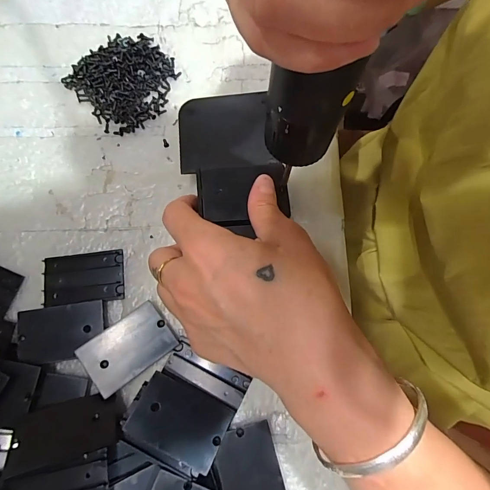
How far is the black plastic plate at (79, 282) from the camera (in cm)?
22.8
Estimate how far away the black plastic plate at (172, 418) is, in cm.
19.6
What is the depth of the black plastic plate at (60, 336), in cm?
21.6
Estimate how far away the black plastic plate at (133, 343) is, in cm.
21.0
